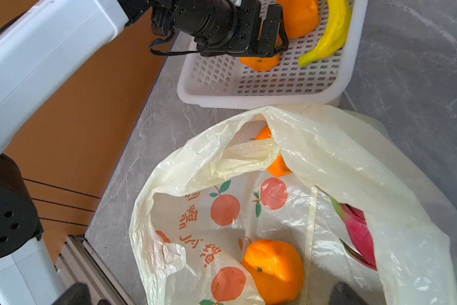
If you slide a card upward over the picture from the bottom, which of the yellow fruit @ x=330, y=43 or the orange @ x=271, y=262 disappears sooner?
The orange.
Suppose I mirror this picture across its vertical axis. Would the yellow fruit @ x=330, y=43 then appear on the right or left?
Left.
